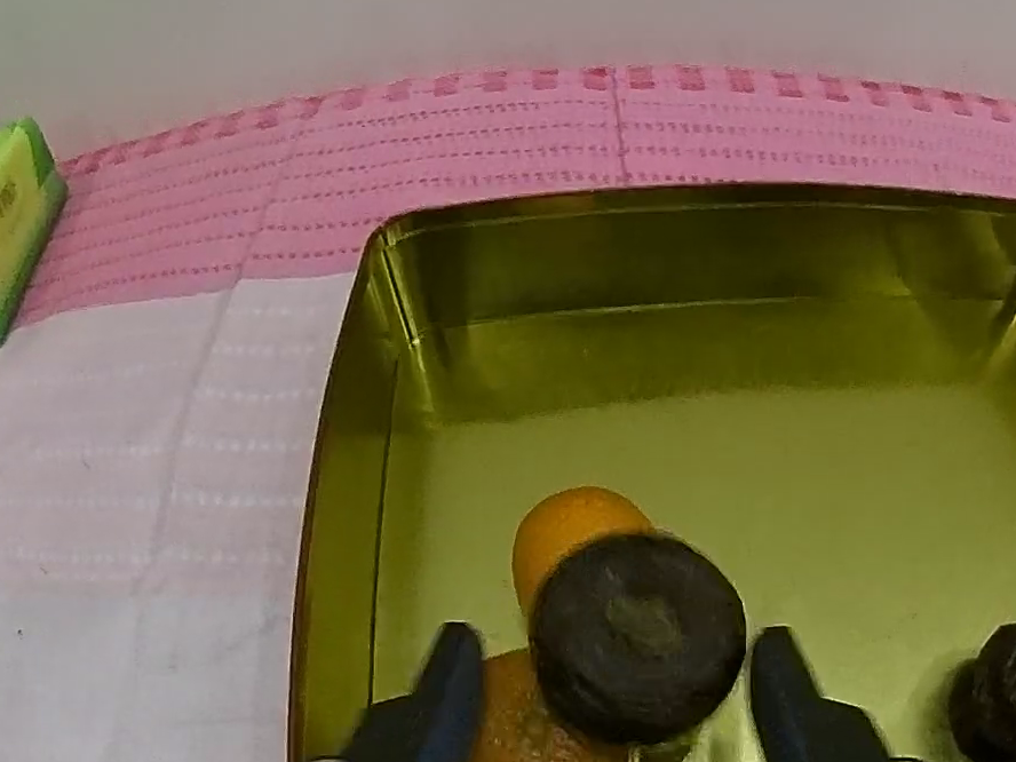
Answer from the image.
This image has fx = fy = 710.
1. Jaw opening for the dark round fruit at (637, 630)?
Approx. 0.035 m
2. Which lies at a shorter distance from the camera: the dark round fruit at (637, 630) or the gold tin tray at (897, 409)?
The dark round fruit
